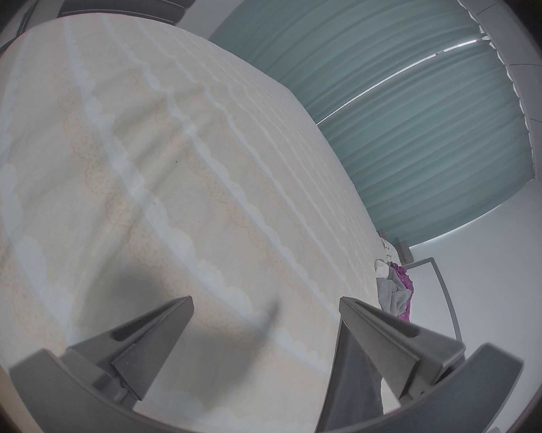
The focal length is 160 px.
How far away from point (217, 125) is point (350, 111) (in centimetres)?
151.5

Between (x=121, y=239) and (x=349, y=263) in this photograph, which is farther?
(x=349, y=263)

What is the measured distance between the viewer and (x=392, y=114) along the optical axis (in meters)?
1.053

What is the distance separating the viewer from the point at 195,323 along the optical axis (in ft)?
0.259

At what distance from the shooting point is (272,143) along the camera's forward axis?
0.883 feet

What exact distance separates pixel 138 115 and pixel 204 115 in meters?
0.081

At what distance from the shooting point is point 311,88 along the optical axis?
3.963ft

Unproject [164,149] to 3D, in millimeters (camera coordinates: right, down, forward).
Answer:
(-85, -55, 109)

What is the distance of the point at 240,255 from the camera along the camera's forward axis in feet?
0.417

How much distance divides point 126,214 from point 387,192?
182.5 cm

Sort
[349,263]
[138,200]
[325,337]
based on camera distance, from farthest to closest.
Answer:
[349,263] → [325,337] → [138,200]

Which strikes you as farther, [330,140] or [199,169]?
[330,140]

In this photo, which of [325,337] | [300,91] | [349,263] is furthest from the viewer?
[300,91]

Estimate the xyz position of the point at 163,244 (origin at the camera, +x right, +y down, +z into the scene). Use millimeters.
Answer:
(-66, 17, 86)

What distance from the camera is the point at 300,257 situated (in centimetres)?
19.1

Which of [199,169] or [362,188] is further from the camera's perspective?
[362,188]

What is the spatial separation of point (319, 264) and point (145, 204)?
216mm

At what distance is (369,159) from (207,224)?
164.0 centimetres

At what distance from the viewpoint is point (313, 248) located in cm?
22.3

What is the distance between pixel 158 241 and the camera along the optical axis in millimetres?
84

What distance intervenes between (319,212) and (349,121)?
55.26 inches

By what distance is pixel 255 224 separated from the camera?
155 mm

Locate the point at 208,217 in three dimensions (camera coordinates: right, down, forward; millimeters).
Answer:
(-49, 1, 119)
